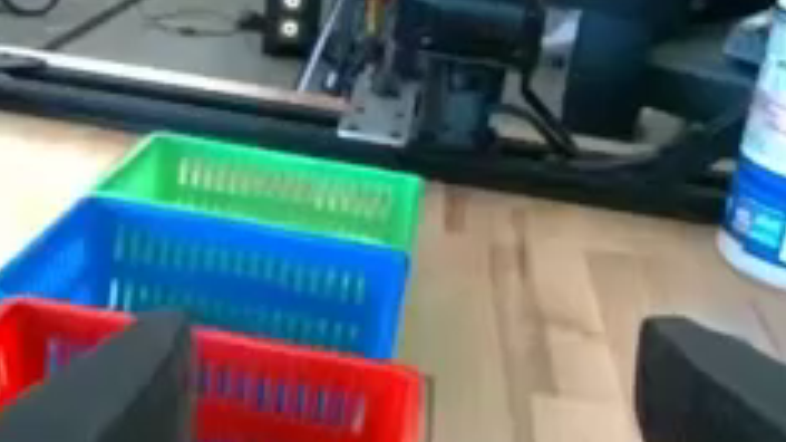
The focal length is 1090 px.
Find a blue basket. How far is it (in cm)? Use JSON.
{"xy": [285, 286], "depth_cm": 42.5}
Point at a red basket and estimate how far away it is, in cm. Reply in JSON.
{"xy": [306, 420], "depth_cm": 36.9}
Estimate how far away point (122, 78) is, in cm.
74.9
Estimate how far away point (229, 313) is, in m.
0.43
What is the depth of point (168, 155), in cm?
53.3
